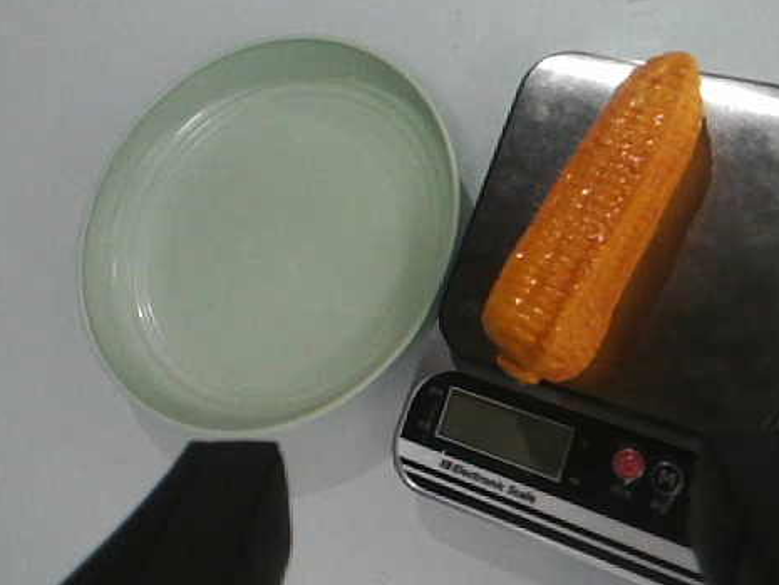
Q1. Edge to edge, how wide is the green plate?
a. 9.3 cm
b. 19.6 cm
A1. b. 19.6 cm

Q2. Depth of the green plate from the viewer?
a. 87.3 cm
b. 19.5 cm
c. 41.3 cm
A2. c. 41.3 cm

